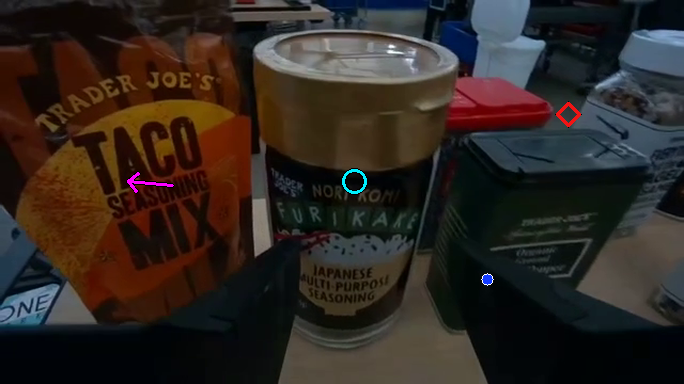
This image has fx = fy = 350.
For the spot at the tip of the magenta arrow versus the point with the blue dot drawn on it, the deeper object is the spot at the tip of the magenta arrow.
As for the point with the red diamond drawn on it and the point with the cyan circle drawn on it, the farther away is the point with the red diamond drawn on it.
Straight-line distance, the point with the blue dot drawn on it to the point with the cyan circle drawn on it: 4cm.
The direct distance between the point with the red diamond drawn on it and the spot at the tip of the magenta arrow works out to 295cm.
